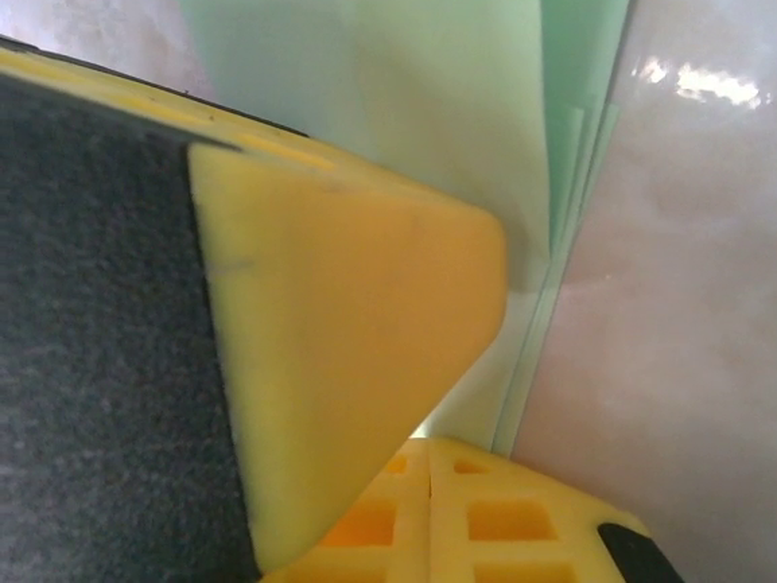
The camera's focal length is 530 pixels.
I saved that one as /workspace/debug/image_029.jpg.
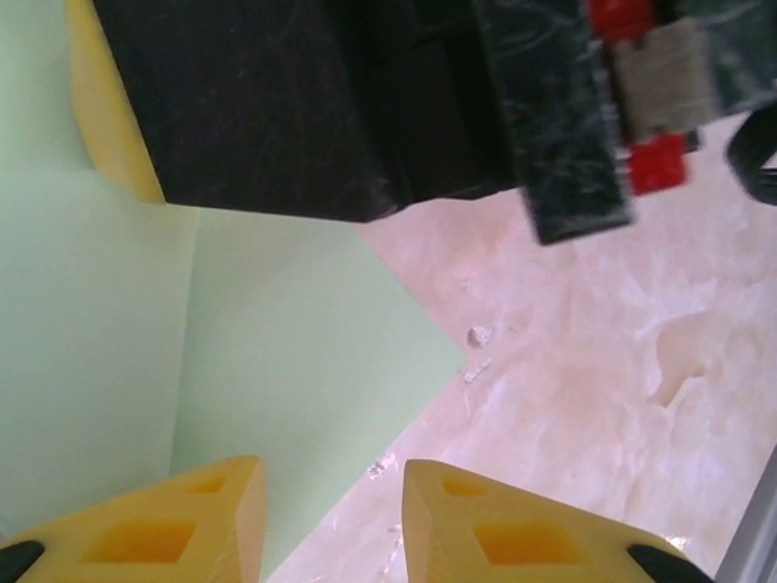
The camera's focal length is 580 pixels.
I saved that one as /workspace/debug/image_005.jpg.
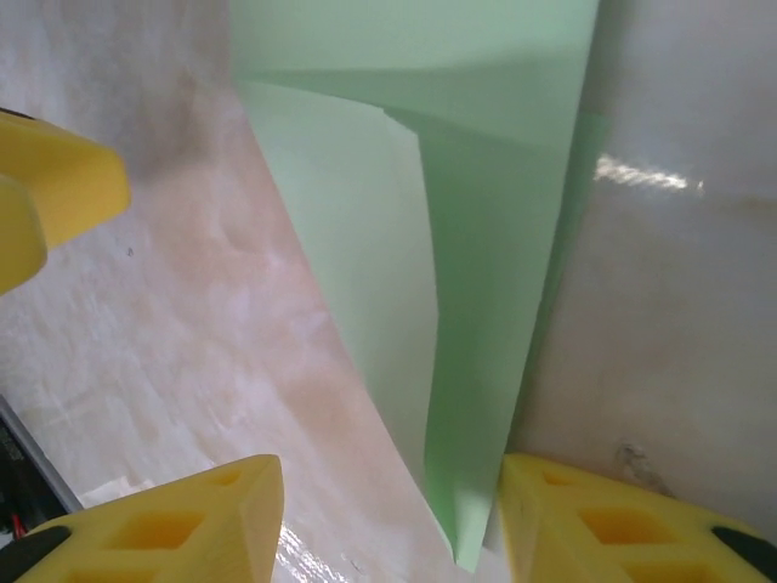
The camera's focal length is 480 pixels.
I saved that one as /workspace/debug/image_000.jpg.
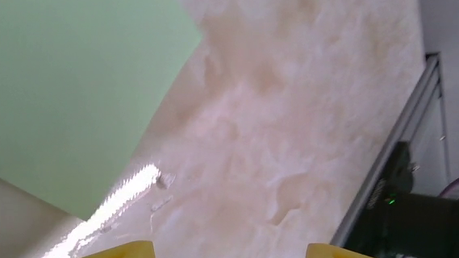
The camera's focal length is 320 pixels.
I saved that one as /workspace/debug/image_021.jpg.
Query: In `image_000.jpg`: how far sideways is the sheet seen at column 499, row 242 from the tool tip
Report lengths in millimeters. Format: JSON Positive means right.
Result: {"right_mm": 20}
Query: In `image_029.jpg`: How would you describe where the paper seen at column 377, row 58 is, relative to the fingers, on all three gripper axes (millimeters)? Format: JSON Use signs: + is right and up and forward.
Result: {"right_mm": -9, "up_mm": 66, "forward_mm": 17}
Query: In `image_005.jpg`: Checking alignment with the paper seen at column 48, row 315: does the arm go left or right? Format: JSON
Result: {"answer": "left"}
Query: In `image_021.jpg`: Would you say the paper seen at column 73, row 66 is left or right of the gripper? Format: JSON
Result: {"answer": "left"}
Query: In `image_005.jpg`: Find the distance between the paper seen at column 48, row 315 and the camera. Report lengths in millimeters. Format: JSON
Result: {"answer_mm": 111}
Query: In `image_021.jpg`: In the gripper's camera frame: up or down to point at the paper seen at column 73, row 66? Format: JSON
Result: {"answer": "up"}
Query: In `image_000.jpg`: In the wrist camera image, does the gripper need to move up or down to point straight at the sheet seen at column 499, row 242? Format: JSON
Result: {"answer": "up"}
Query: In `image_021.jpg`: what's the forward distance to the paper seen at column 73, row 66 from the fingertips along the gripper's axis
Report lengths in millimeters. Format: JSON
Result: {"answer_mm": 39}
